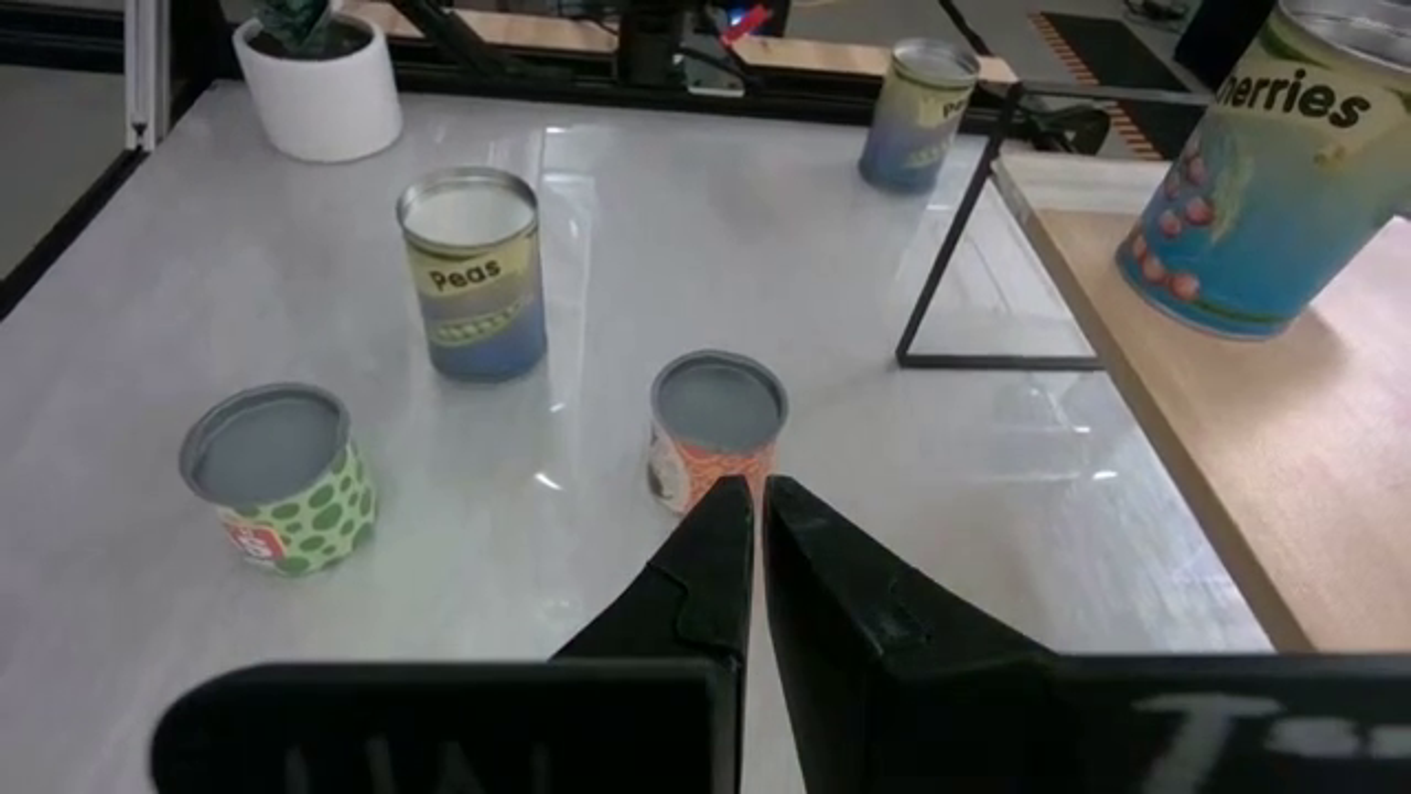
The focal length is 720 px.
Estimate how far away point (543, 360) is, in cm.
41.9
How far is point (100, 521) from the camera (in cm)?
32.2
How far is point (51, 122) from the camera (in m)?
0.527
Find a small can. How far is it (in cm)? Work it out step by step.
Location: (272, 462)
Endpoints: (239, 393), (325, 565)
Apparent span = √((325 - 239)² + (565 - 393)²) = 192 px
Actual span ≈ 8.2 cm
Depth = focal length × actual span / apparent span = 720 × 8.2 / 192 = 30.7 cm
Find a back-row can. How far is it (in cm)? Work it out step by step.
Location: (929, 87)
Endpoints: (893, 189), (942, 43)
Apparent span = √((942 - 893)² + (189 - 43)²) = 154 px
Actual span ≈ 11.2 cm
Depth = focal length × actual span / apparent span = 720 × 11.2 / 154 = 52.4 cm
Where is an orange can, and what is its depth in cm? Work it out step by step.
Location: (717, 393)
Endpoints: (653, 429), (776, 436)
Apparent span = √((776 - 653)² + (436 - 429)²) = 123 px
Actual span ≈ 5.6 cm
Depth = focal length × actual span / apparent span = 720 × 5.6 / 123 = 32.8 cm
